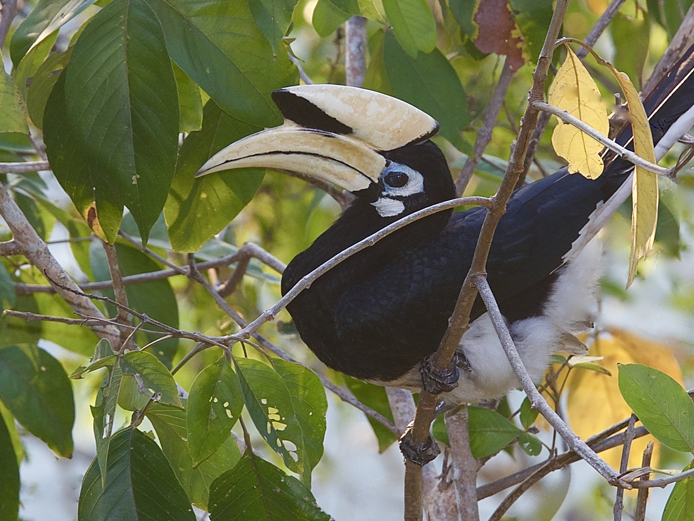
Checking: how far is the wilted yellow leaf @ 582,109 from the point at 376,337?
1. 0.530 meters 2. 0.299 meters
1.

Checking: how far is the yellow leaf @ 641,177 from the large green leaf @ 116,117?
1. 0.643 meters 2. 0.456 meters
2.

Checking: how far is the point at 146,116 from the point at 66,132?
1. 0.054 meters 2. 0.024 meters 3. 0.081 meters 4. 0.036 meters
3.

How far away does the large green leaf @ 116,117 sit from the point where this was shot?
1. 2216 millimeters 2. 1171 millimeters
2.

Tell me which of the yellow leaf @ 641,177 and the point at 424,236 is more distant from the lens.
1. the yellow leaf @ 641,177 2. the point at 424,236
2.

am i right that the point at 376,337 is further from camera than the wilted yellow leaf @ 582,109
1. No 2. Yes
2.

